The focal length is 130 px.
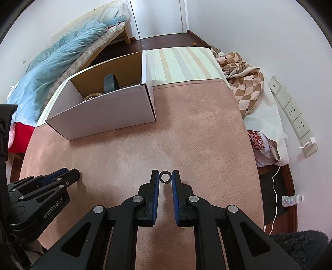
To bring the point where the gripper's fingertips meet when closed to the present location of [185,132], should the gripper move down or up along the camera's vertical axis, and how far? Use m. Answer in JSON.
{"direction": "up", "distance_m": 0.048}

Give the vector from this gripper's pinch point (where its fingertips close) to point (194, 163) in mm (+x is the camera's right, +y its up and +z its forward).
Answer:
(35, 10, 27)

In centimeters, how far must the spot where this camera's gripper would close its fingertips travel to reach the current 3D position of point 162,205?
3.9

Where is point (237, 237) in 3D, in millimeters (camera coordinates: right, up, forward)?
(34, -45, 40)

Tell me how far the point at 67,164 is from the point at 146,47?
6.186ft

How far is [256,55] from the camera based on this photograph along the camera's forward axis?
0.506 metres

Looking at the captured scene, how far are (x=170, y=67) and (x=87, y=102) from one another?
0.704 feet

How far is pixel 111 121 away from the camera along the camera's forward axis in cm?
17.9

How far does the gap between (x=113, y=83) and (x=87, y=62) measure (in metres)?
0.814

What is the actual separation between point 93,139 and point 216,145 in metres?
0.193

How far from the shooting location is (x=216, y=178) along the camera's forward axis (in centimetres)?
14.2

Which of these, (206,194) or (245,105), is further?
(245,105)

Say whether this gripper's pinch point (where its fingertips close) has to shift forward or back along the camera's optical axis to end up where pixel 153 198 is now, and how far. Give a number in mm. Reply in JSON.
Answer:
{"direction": "back", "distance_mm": 52}

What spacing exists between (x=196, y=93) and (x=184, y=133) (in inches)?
3.52

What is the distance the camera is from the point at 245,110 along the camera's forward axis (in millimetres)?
510

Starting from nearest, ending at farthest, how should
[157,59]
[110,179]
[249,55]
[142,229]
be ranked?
[142,229], [110,179], [157,59], [249,55]

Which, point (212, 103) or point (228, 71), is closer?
point (212, 103)

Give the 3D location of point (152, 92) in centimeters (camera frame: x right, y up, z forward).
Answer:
(-2.1, 8.0, 19.8)

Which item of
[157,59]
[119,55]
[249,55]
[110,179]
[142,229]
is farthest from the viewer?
[119,55]

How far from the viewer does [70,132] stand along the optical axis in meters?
0.180

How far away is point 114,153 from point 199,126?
0.130m

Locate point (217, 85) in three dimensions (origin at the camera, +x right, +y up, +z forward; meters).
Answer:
(0.104, 0.111, 0.221)

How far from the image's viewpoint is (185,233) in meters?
0.116

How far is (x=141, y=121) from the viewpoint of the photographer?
0.621ft

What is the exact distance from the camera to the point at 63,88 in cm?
18.1

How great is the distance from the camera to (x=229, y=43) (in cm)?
75.3

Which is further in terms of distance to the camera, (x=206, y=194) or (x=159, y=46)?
(x=159, y=46)
